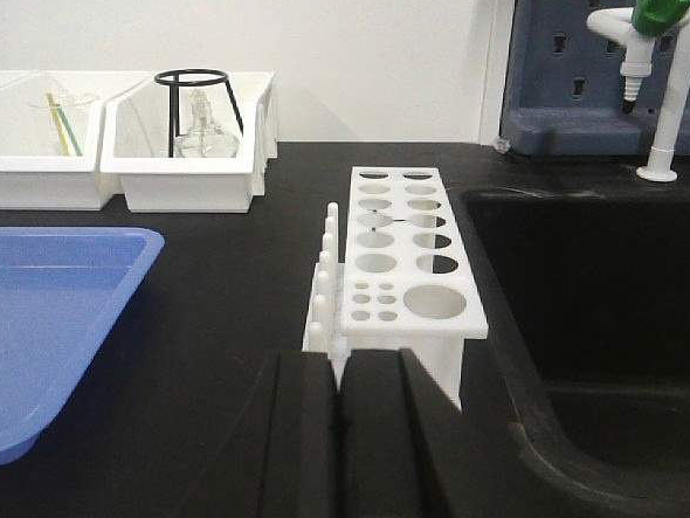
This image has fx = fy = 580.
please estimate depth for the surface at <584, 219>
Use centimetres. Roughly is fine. 68 cm
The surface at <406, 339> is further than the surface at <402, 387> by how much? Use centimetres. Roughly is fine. 20 cm
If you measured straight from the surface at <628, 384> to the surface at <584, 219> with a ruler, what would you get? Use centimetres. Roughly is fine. 24 cm
